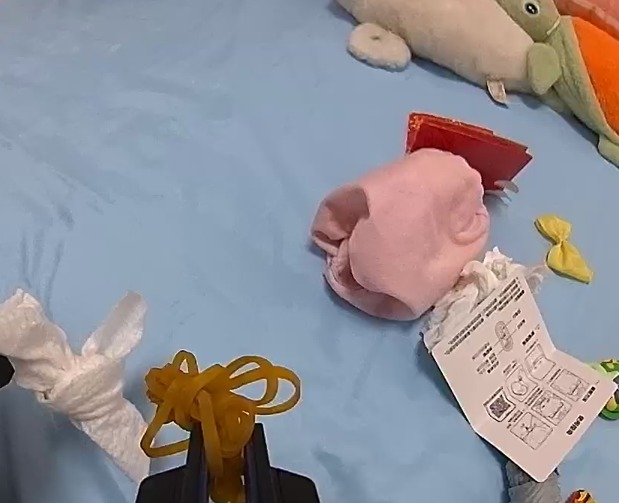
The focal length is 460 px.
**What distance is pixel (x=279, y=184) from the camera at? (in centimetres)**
Pixel (x=279, y=184) sits about 38.0 centimetres away.

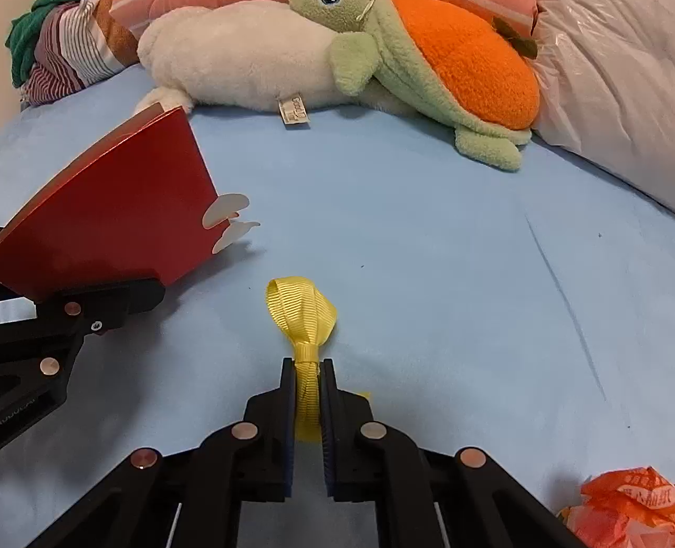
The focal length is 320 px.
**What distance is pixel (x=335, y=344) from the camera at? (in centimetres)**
Pixel (x=335, y=344) sits about 14.5 centimetres away.

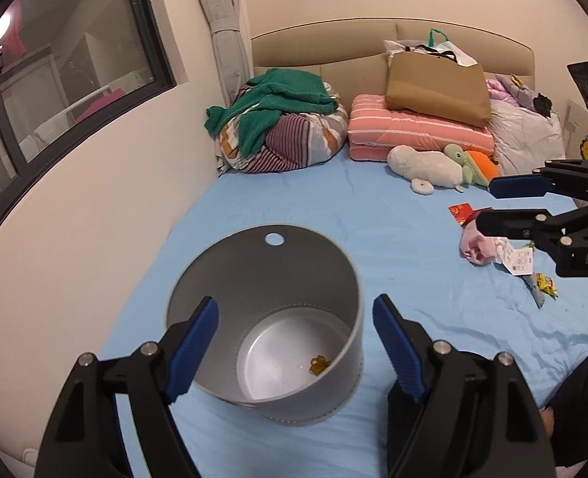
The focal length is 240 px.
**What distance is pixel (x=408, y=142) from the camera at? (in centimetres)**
Pixel (x=408, y=142) sits about 77.6 centimetres away.

